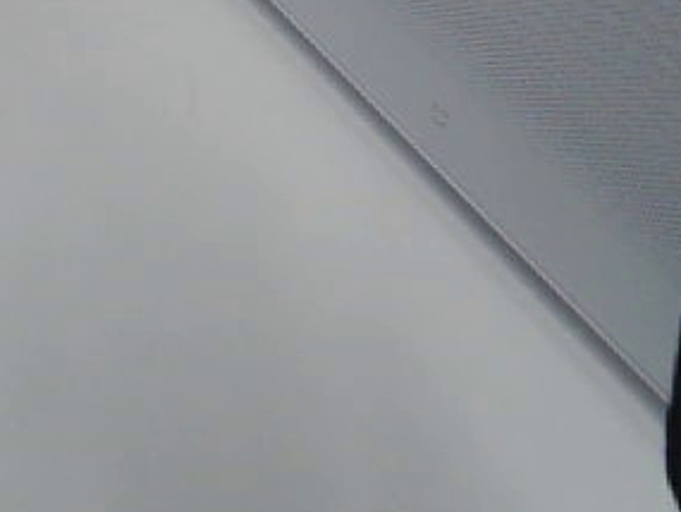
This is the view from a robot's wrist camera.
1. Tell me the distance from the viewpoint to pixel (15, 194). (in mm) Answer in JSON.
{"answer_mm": 426}
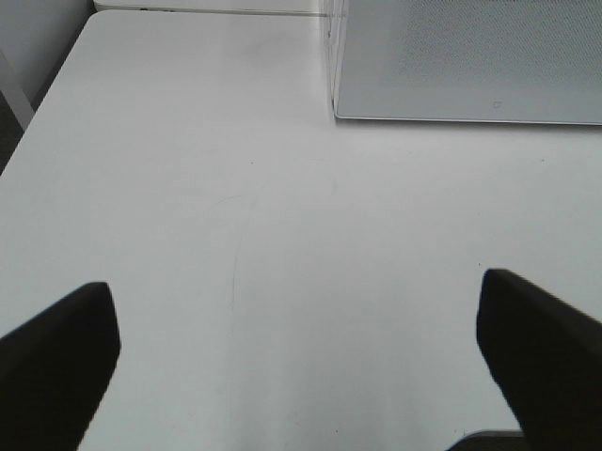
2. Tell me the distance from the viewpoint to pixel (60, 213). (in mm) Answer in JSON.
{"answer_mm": 446}
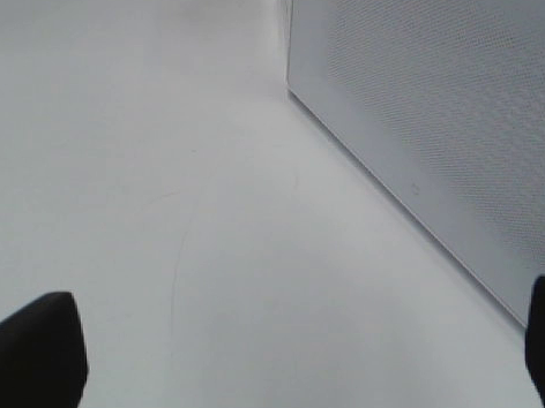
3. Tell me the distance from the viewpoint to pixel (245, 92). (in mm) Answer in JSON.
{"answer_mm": 545}
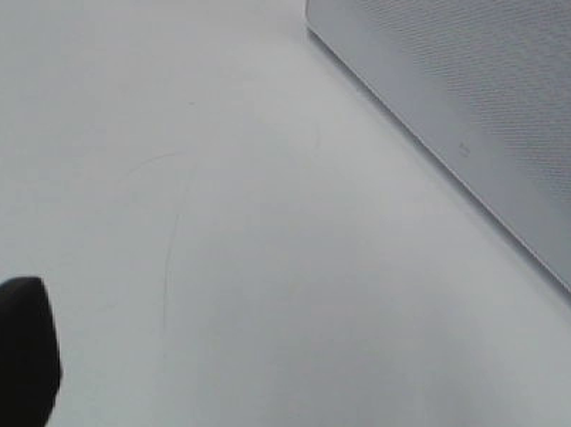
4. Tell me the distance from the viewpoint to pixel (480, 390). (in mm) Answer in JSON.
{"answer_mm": 370}
